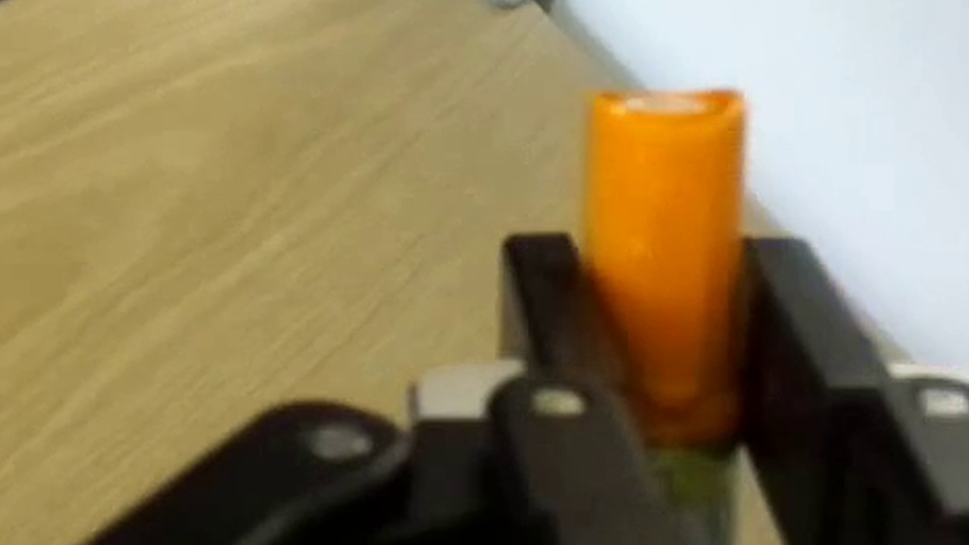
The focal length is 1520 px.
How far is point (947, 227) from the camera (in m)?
0.72
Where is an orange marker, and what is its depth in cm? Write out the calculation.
Pixel: (668, 140)
Endpoints: (663, 94), (663, 446)
Size in pixels = 446 − 94 = 352 px
Physical size ≈ 3.7 cm
Depth = focal length × physical size / size in pixels = 1520 × 3.7 / 352 = 16.0 cm
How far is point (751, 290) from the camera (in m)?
0.16
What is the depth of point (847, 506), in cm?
13.5
